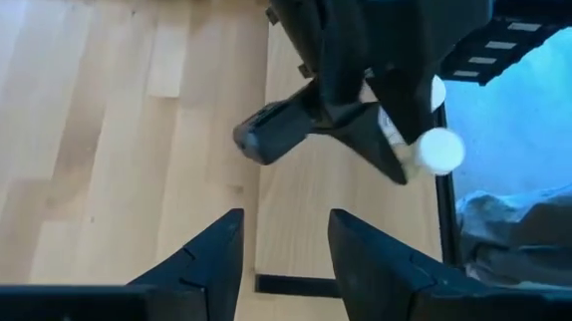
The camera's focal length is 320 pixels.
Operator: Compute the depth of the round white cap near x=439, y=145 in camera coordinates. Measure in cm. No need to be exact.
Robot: 20 cm
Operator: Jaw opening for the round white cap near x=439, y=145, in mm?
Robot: 28 mm
